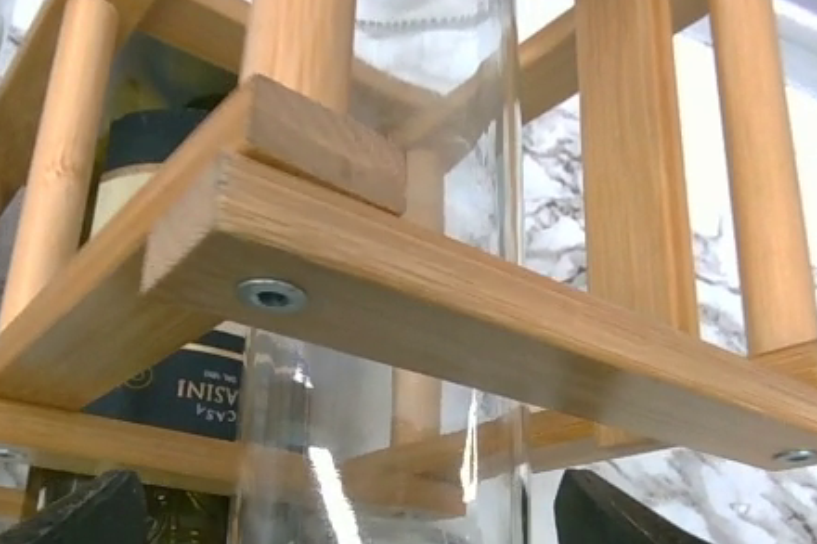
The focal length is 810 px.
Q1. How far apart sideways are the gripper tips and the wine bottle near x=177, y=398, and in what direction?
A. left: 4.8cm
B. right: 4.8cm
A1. A.

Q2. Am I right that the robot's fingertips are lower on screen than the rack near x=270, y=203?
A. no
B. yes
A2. B.

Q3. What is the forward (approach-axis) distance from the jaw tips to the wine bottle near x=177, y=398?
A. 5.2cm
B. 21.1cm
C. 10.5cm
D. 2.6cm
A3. A.

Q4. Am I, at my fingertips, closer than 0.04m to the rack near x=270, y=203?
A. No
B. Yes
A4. A.

